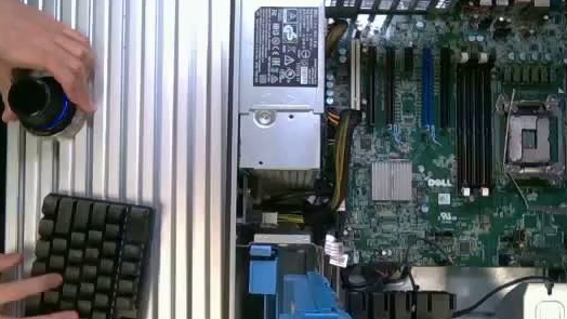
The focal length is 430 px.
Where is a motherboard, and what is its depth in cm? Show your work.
Pixel: (480, 149)
Edge pixels: (468, 266), (470, 6)
Apparent size = √((470 − 468)² + (266 − 6)²) = 260 px
Physical size ≈ 28.9 cm
Distance = focal length × physical size ÷ apparent size = 430 × 28.9 ÷ 260 = 47.8 cm
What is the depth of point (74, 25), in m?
0.506
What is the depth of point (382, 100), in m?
0.470
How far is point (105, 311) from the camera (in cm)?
45.5
